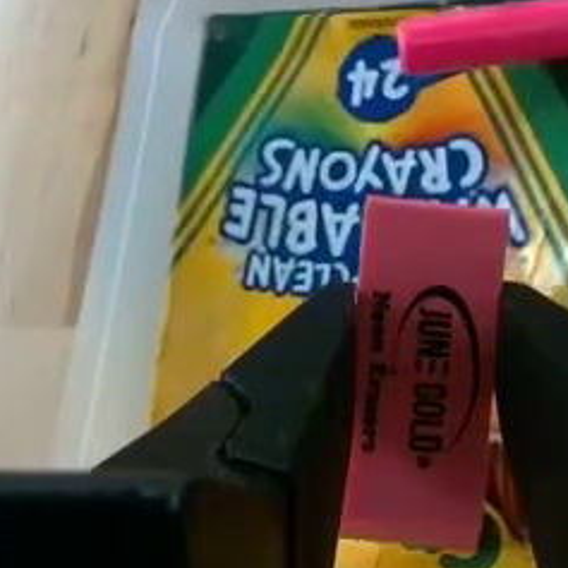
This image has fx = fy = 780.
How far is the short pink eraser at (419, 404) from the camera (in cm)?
9.9
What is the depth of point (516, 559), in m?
0.11
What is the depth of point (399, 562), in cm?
11.3
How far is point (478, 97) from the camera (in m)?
0.13
